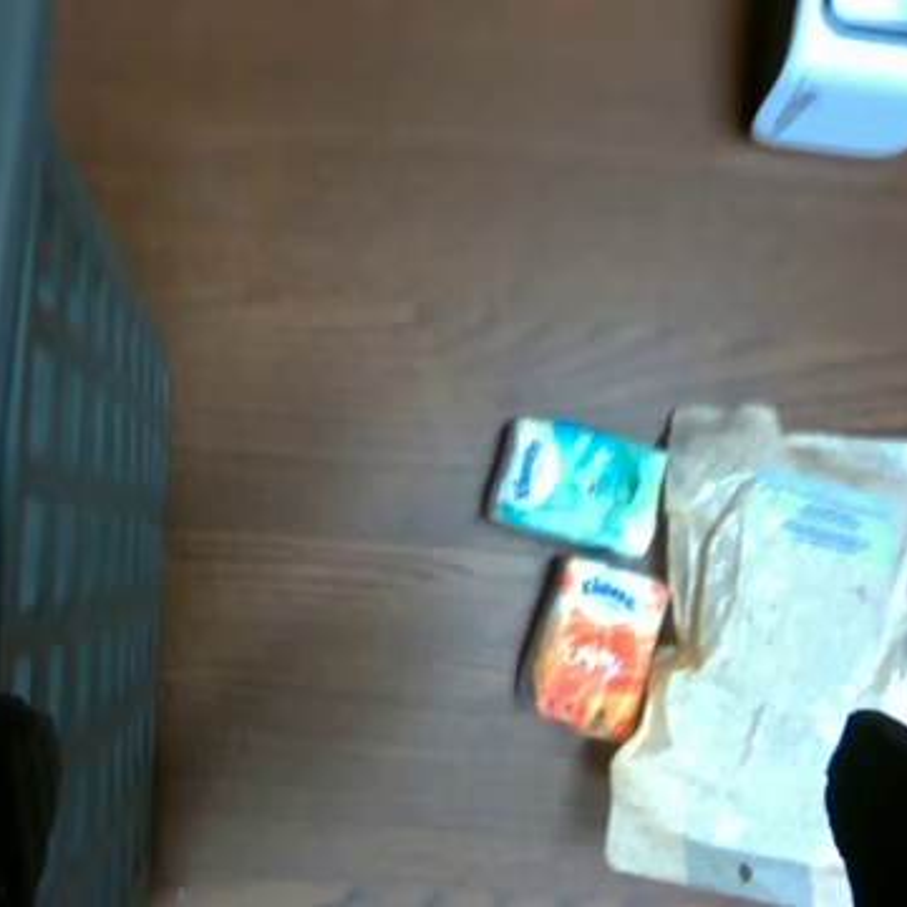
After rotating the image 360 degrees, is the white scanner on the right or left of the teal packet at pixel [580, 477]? right
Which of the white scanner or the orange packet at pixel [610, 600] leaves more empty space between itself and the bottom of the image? the white scanner
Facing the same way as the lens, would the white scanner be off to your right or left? right
